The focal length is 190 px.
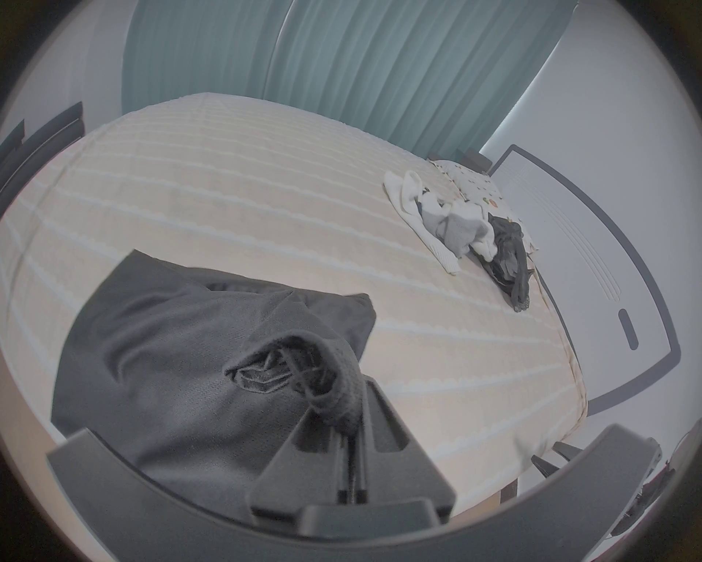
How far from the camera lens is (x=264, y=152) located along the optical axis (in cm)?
37.0

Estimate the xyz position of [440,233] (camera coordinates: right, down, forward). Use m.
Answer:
(0.194, -0.100, 0.372)

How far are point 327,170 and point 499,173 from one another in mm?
1254

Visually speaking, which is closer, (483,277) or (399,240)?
(399,240)

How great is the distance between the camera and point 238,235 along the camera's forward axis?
0.727 ft

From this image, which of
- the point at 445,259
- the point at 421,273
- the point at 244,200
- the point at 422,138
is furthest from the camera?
the point at 422,138

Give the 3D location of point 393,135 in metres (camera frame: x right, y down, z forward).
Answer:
(0.335, -1.103, 1.194)

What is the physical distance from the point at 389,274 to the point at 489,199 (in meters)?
0.77

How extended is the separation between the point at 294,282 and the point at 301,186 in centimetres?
22.2

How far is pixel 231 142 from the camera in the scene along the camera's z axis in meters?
0.35

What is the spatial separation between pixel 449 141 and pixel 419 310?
1.67 metres

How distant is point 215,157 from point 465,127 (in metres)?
1.71

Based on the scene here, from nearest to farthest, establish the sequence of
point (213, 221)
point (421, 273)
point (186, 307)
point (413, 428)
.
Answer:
point (186, 307), point (413, 428), point (213, 221), point (421, 273)

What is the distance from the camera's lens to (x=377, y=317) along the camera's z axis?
23.2 centimetres

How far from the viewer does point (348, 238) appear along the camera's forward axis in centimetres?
29.5

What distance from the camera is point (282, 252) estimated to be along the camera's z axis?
0.762 ft

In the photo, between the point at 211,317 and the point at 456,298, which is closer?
the point at 211,317

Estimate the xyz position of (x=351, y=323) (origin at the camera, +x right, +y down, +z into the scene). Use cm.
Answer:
(0.2, 4.4, 19.3)

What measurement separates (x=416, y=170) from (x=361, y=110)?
810 mm

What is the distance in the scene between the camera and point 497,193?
86.3cm

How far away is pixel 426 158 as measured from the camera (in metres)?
1.36

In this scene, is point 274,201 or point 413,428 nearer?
point 413,428

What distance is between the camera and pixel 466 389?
8.51 inches
